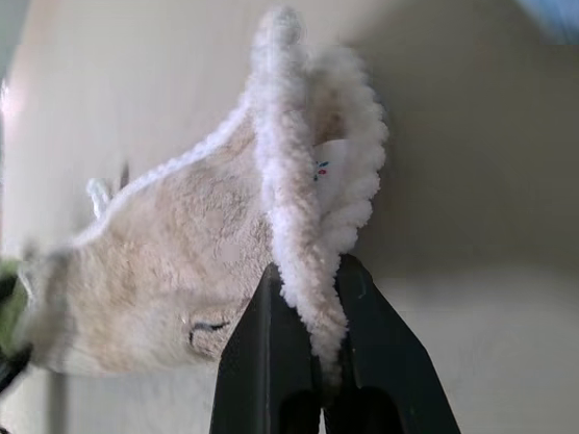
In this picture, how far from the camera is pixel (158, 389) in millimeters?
239 mm
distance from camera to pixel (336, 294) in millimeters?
70 mm
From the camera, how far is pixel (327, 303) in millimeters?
67 mm
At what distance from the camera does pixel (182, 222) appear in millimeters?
155 mm
